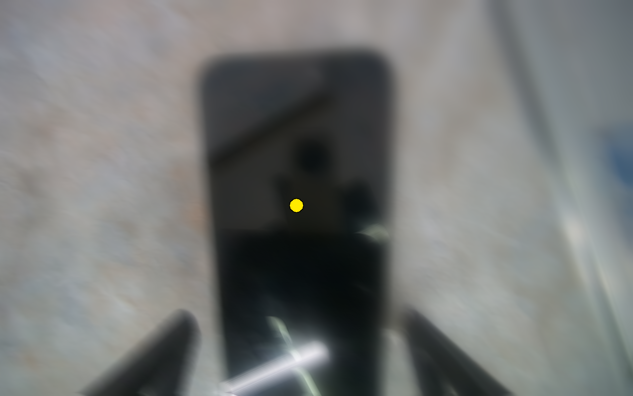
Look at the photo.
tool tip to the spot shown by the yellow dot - 4.8 cm.
